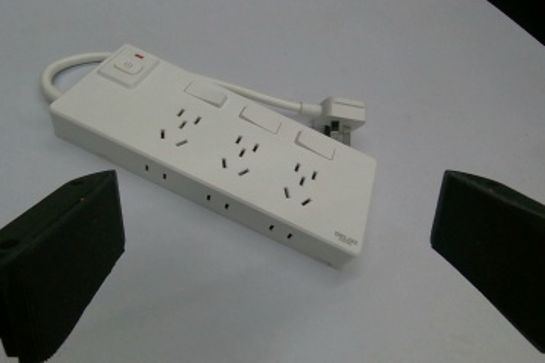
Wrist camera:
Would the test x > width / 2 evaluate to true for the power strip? no
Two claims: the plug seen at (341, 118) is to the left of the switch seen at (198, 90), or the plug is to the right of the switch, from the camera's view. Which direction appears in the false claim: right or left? left
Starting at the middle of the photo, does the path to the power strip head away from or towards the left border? towards
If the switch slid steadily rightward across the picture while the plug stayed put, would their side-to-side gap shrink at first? yes
